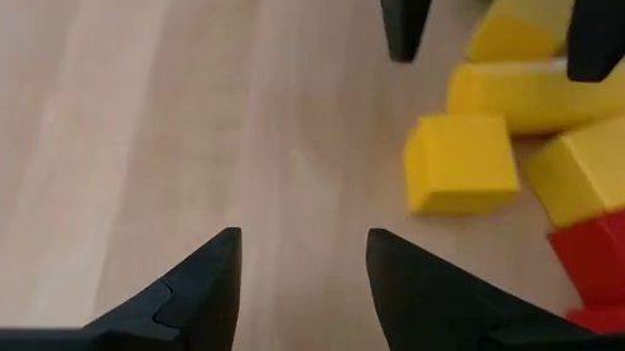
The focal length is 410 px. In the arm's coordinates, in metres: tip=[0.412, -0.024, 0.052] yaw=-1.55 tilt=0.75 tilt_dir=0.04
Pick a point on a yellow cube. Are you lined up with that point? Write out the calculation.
Yellow cube: at (457, 154)
Spot straight below the gripper: (294, 285)
Offset right in the image ≈ 0.058 m
Offset up in the image ≈ 0.041 m
Image right, in the arm's axes = (cos(yaw), sin(yaw)) = (cos(-1.55), sin(-1.55)) = (0.021, -1.000)
Image up, in the arm's axes = (-sin(yaw), cos(yaw)) = (1.000, 0.021)
Move = offset right * image right + offset up * image up = 0.058 * (0.021, -1.000) + 0.041 * (1.000, 0.021) = (0.042, -0.057) m
Target = tip + move = (0.412, -0.024) + (0.042, -0.057) = (0.454, -0.081) m
Length of the move = sqrt(0.042^2 + (-0.057)^2) = 0.071 m
Lined up (within 0.02 m)? 0.071 >= 0.02, so no
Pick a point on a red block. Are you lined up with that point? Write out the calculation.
Red block: at (611, 246)
Spot straight below the gripper: (294, 285)
Offset right in the image ≈ 0.105 m
Offset up in the image ≈ 0.007 m
Image right, in the arm's axes = (cos(yaw), sin(yaw)) = (cos(-1.55), sin(-1.55)) = (0.021, -1.000)
Image up, in the arm's axes = (-sin(yaw), cos(yaw)) = (1.000, 0.021)
Move = offset right * image right + offset up * image up = 0.105 * (0.021, -1.000) + 0.007 * (1.000, 0.021) = (0.009, -0.105) m
Target = tip + move = (0.412, -0.024) + (0.009, -0.105) = (0.421, -0.129) m
Length of the move = sqrt(0.009^2 + (-0.105)^2) = 0.105 m
Lined up (within 0.02 m)? 0.105 >= 0.02, so no
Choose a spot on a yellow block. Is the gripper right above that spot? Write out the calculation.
Yellow block: at (597, 171)
Spot straight below the gripper: (294, 285)
Offset right in the image ≈ 0.105 m
Offset up in the image ≈ 0.033 m
Image right, in the arm's axes = (cos(yaw), sin(yaw)) = (cos(-1.55), sin(-1.55)) = (0.021, -1.000)
Image up, in the arm's axes = (-sin(yaw), cos(yaw)) = (1.000, 0.021)
Move = offset right * image right + offset up * image up = 0.105 * (0.021, -1.000) + 0.033 * (1.000, 0.021) = (0.035, -0.104) m
Target = tip + move = (0.412, -0.024) + (0.035, -0.104) = (0.447, -0.128) m
Length of the move = sqrt(0.035^2 + (-0.104)^2) = 0.110 m
Lined up (within 0.02 m)? 0.110 >= 0.02, so no
